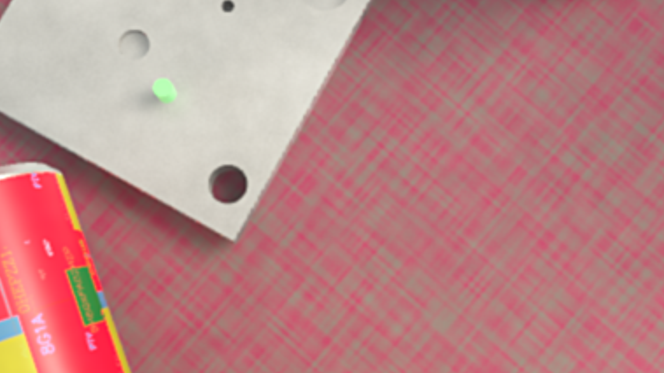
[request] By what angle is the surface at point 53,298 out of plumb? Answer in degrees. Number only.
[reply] 48
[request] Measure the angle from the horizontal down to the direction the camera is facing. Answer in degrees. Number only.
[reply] 83
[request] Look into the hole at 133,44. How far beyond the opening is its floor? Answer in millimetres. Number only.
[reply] 5
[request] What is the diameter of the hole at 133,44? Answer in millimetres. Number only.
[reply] 12
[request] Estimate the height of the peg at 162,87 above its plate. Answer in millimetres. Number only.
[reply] 12
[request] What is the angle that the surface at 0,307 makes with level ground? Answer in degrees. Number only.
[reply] 12
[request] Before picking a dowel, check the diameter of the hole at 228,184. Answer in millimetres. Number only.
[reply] 15
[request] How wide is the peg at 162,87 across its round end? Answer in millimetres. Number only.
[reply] 7
